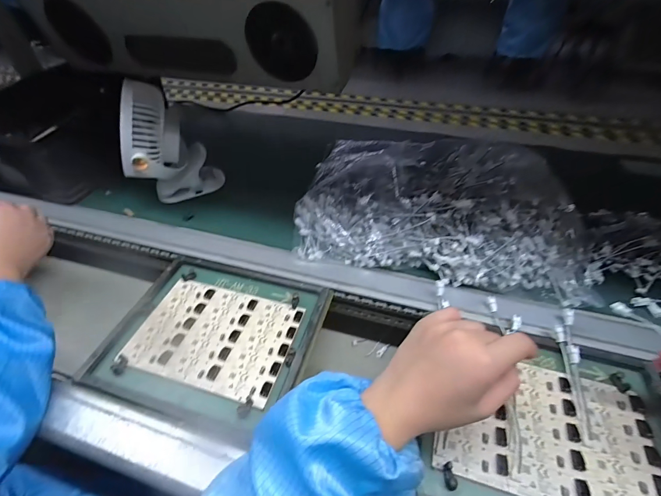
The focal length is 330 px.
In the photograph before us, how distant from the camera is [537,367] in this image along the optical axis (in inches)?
14.40

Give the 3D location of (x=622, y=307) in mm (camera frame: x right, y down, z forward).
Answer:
(294, 60, 333)

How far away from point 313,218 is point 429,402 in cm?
33.7

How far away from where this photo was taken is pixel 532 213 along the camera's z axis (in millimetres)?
431

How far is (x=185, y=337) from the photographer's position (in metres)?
0.408

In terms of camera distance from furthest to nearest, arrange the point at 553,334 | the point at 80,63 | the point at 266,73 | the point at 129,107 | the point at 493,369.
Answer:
the point at 80,63, the point at 266,73, the point at 129,107, the point at 553,334, the point at 493,369

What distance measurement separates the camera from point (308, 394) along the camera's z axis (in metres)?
0.269

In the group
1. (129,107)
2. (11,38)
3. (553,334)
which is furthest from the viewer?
(11,38)

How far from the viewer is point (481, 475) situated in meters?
0.300

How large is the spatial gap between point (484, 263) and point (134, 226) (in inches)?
21.58

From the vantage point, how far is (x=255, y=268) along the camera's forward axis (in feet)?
1.578

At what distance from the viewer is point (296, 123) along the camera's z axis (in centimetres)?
81.1

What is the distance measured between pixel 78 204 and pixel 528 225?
0.740 meters

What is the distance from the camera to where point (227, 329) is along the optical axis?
41.5 centimetres

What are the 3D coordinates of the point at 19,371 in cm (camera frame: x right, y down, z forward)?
(-30.6, 12.1, 32.5)

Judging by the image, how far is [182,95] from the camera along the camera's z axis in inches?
27.37

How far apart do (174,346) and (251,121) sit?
23.92 inches

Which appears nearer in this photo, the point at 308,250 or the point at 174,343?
the point at 174,343

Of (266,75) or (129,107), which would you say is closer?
(129,107)

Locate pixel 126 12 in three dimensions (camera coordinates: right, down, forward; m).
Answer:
(-0.349, -0.403, 0.566)

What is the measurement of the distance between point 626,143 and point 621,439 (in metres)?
0.380

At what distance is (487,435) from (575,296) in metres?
0.210

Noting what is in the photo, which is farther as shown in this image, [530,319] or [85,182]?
[85,182]
